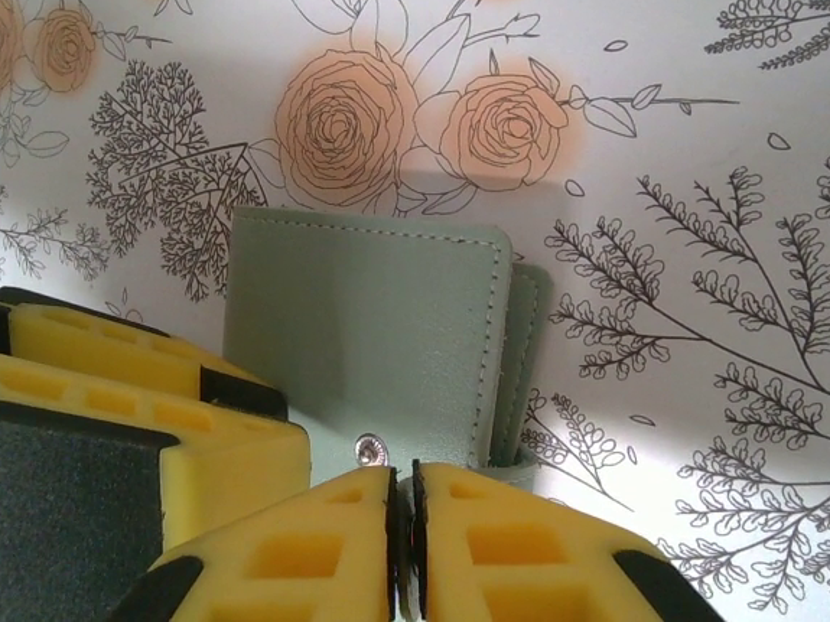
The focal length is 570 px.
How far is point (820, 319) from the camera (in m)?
0.104
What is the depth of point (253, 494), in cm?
9.7
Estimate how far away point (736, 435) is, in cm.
11.1
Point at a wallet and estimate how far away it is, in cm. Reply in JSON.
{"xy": [396, 326], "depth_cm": 12.2}
